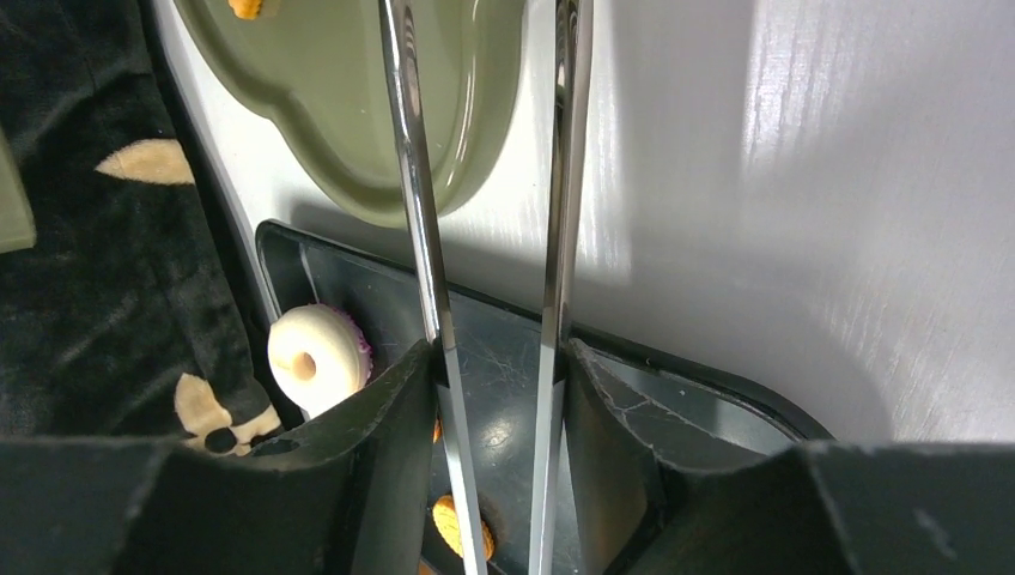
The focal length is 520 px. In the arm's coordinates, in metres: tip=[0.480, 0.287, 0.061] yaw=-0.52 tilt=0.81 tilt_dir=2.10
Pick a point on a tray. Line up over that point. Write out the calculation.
Tray: at (293, 60)
Where the gripper would land: (593, 287)
Error right in the picture ≈ -0.176 m
Error up in the picture ≈ 0.062 m
Picture right, in the arm's axes = (cos(yaw), sin(yaw)) = (cos(-0.52), sin(-0.52)) = (0.868, -0.497)
Picture up, in the arm's axes = (-sin(yaw), cos(yaw)) = (0.497, 0.868)
Move = error right · picture right + error up · picture up = -0.176 · (0.868, -0.497) + 0.062 · (0.497, 0.868) = (-0.122, 0.141) m
Target = tip + move = (0.480, 0.287) + (-0.122, 0.141) = (0.358, 0.428) m
Length of the move = √((-0.122)² + 0.141²) = 0.186 m
Already lined up (within 0.02 m)? 0.186 ≥ 0.02, so no
